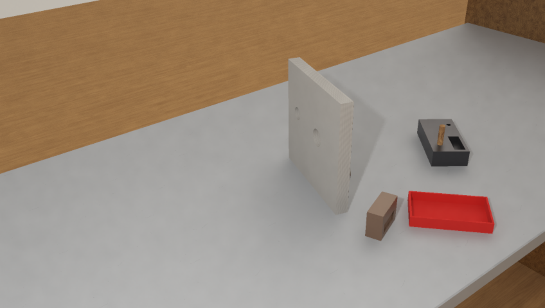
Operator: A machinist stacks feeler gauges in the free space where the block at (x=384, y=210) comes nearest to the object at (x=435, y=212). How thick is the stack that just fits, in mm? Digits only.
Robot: 22
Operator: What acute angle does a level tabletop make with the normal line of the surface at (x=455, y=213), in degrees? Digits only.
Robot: 90
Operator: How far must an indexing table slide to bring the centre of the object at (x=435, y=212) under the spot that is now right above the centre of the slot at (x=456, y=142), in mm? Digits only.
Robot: 205
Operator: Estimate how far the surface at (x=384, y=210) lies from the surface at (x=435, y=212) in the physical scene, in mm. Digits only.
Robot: 123
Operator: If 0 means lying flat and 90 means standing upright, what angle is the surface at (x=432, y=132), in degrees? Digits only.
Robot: 0
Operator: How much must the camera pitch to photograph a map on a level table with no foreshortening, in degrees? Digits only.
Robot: 60
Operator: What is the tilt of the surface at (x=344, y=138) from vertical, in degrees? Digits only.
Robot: 0
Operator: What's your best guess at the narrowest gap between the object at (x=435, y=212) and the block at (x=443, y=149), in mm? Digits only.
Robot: 123
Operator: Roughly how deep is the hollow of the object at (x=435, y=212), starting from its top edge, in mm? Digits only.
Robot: 17
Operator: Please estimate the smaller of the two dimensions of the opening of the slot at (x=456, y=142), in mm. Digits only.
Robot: 21
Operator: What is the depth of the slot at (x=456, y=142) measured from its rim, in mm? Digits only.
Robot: 13
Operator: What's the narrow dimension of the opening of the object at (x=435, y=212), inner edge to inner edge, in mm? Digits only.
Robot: 72
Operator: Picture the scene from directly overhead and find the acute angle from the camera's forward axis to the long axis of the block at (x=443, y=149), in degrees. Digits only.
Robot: 2
